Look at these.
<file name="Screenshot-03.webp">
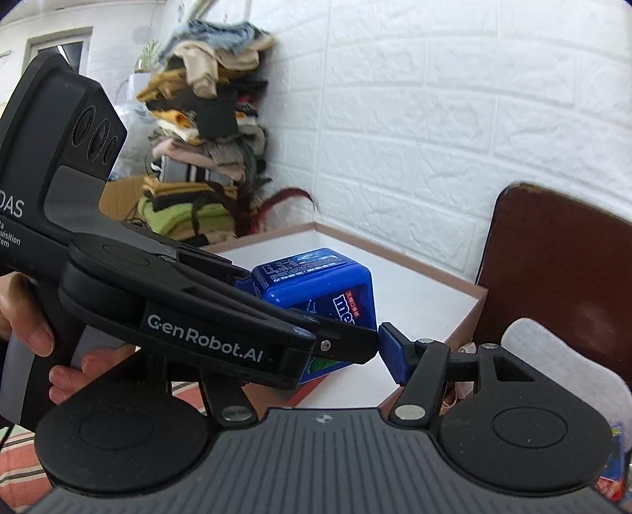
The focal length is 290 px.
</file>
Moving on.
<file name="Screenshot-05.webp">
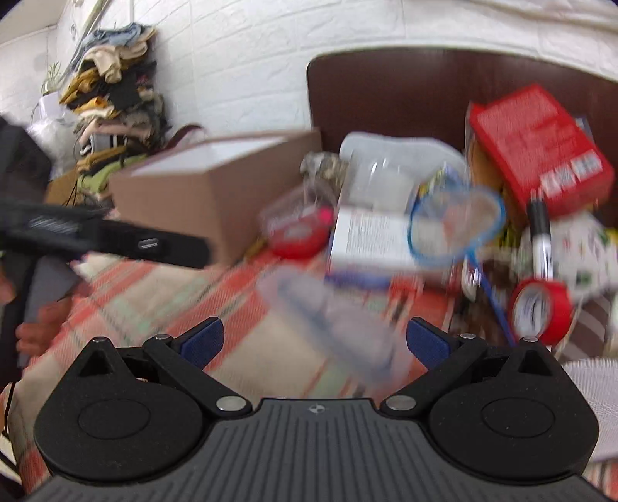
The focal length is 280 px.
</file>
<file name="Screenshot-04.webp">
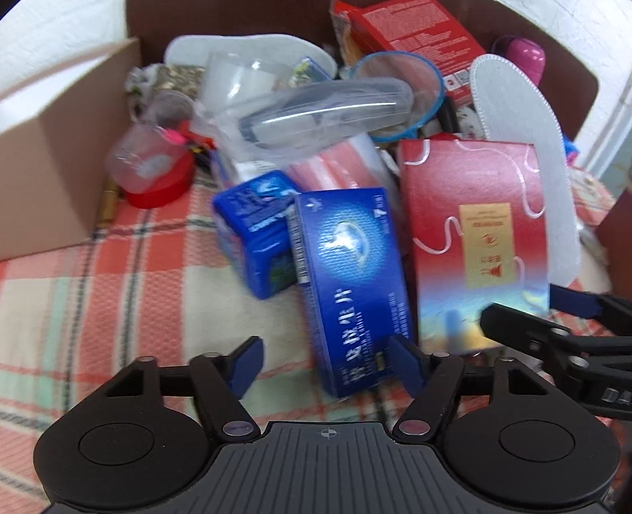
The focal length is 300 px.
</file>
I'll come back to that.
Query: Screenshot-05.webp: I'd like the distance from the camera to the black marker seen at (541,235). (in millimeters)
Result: Close to 163 mm.
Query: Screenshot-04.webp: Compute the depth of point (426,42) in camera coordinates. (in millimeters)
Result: I'd say 221 mm.
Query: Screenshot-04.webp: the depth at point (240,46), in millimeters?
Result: Around 295 mm.
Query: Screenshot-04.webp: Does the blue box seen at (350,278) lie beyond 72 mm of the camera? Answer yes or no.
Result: Yes.
